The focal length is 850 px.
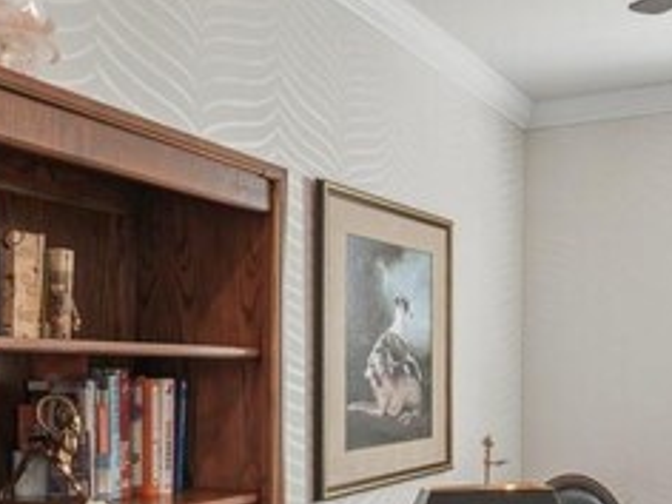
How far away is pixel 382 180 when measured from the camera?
3.07 metres

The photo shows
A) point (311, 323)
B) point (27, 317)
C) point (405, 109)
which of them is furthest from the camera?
point (405, 109)

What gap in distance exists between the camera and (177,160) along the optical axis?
1.74 meters

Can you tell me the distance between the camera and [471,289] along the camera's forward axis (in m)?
3.56

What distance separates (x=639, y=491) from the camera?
3491mm

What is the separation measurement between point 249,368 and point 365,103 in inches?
54.3

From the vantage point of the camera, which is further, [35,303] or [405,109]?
[405,109]

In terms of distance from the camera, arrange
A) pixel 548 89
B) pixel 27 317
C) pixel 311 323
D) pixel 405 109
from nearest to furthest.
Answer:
pixel 27 317 < pixel 311 323 < pixel 405 109 < pixel 548 89

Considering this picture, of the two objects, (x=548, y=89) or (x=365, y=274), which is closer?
(x=365, y=274)

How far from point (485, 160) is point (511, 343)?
83 centimetres

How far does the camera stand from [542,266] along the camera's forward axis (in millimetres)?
3937

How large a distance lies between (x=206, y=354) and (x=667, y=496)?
8.24 feet

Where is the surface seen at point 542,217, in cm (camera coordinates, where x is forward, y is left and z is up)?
(397, -98, 17)

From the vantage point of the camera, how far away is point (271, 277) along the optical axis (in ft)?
6.23

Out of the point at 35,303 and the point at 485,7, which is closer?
the point at 35,303

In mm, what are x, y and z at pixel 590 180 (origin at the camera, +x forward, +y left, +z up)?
(3858, -1183, 339)

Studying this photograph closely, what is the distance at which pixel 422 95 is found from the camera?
3.32 metres

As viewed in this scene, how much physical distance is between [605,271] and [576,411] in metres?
0.66

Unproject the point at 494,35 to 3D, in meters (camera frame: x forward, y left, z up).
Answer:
(3.32, -0.62, 0.81)

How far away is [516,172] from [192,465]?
2499 mm

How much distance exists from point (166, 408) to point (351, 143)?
131 centimetres

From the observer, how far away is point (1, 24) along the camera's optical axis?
5.25 ft

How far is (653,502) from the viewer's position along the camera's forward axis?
3.45 m
